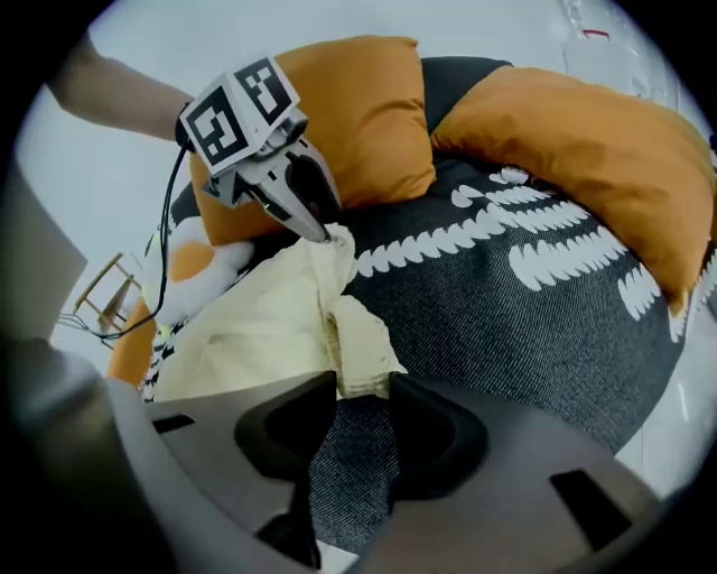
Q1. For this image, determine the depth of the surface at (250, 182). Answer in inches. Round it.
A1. Its depth is about 5 inches.

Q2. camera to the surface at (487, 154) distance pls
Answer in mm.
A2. Somewhere near 214 millimeters.

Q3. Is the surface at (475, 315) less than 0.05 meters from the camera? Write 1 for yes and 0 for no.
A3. 0

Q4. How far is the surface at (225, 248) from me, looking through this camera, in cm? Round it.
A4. It's 35 centimeters away.

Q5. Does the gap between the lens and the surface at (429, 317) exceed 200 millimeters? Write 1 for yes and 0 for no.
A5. 0

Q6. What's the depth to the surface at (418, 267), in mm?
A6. The camera is 165 millimeters from the surface at (418, 267).

